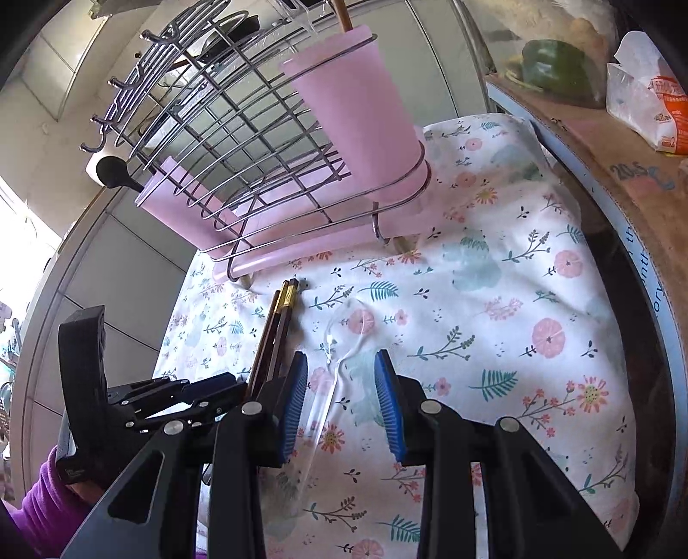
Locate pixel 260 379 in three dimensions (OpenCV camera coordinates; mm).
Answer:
(-67, 71, 202)

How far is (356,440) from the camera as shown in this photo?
0.497ft

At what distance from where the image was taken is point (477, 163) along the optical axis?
210 mm

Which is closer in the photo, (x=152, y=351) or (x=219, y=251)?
(x=219, y=251)

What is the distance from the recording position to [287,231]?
24.4 centimetres

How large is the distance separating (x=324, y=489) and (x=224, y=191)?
1.226m

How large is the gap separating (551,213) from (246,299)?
0.302 meters

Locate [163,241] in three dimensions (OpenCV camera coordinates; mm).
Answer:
(-732, -208, 890)

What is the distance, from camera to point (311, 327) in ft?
0.717

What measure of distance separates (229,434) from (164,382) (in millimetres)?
191

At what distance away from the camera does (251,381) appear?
0.201 metres

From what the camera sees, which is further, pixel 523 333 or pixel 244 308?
pixel 244 308

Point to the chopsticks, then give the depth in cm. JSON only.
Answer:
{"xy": [280, 318], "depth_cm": 23.2}

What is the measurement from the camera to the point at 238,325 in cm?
27.1

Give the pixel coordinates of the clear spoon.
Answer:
(340,361)

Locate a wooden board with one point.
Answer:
(602, 142)

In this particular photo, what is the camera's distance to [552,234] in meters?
0.141

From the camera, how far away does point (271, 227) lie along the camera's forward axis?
0.855 ft

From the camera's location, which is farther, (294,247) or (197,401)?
(294,247)

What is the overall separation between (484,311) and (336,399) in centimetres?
11.6
